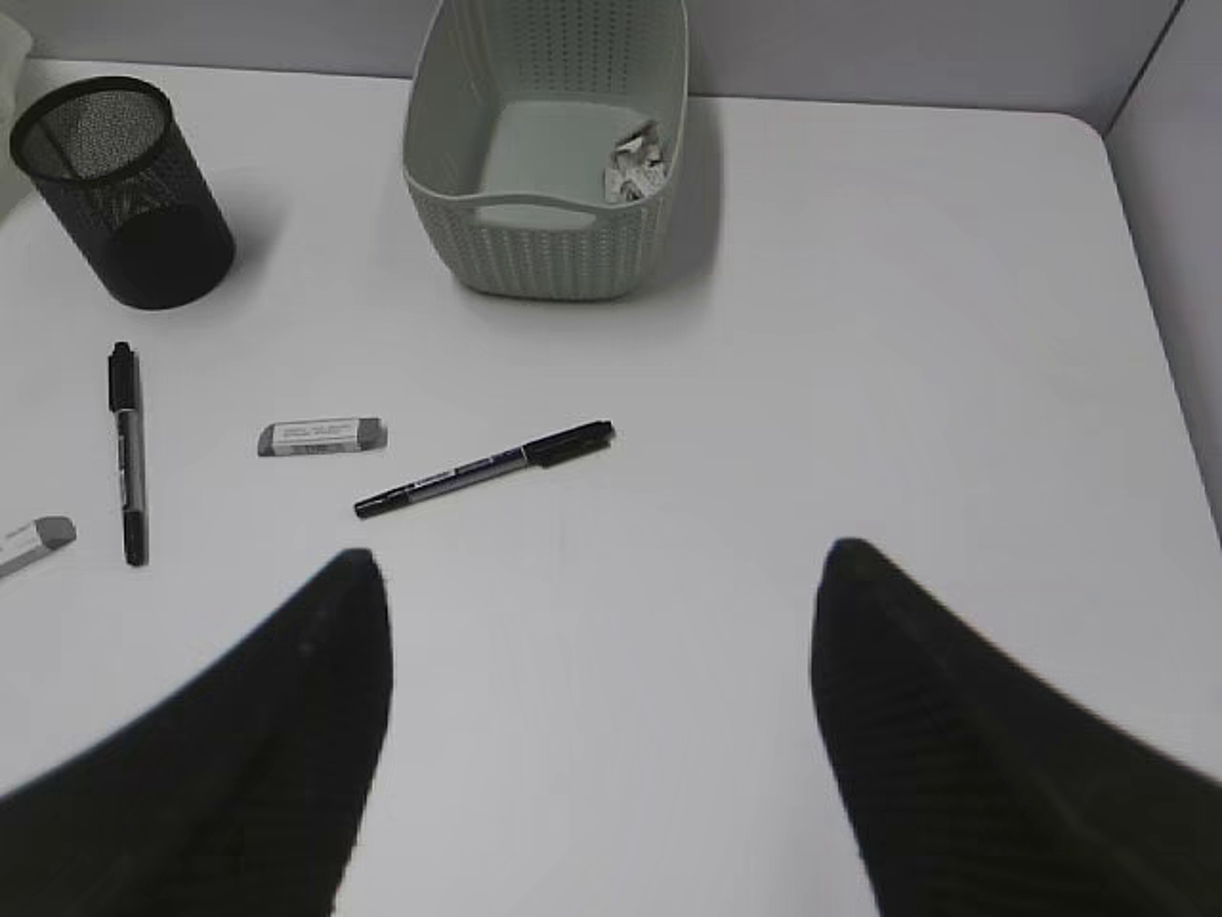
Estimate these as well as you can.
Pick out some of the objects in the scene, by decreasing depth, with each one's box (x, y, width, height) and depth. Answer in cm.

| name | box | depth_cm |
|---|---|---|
| gray plastic basket | [403, 0, 284, 300] | 64.0 |
| crumpled paper | [603, 120, 65, 83] | 59.8 |
| black mesh pen holder | [10, 76, 225, 233] | 52.5 |
| black marker pen | [109, 342, 38, 223] | 51.2 |
| small gray eraser | [256, 418, 132, 39] | 49.0 |
| black marker pen | [355, 420, 260, 98] | 48.9 |
| small gray eraser | [34, 516, 42, 34] | 46.4 |

